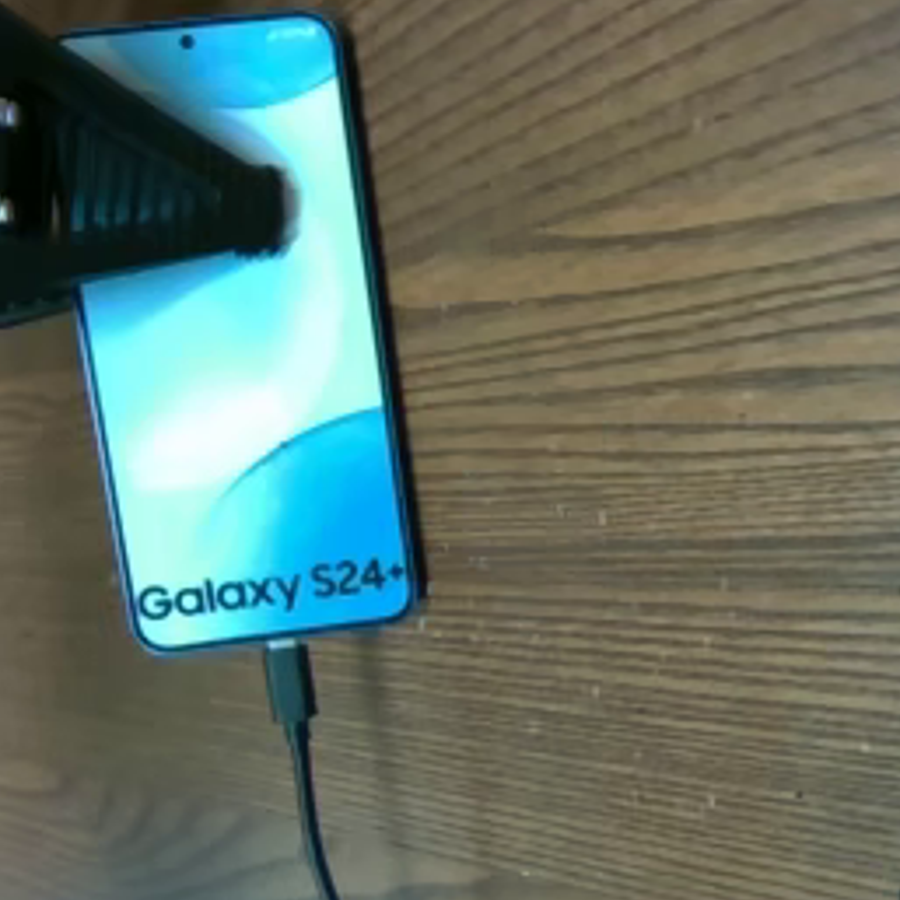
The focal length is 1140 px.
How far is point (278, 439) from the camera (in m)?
0.297
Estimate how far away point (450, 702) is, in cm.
31.4
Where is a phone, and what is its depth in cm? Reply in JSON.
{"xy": [232, 344], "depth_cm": 29.4}
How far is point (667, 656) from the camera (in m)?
0.264
